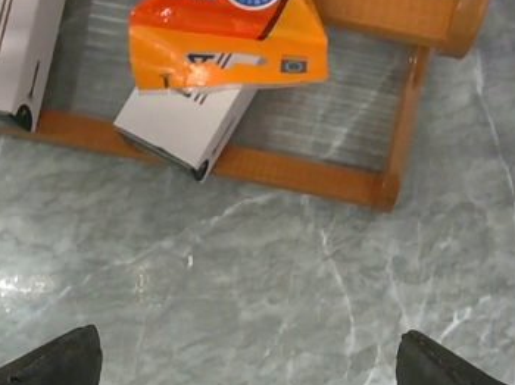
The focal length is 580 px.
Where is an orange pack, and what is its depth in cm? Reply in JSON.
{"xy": [231, 21], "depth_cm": 20.9}
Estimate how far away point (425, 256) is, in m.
0.385
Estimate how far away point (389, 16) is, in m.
0.236
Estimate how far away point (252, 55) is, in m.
0.206
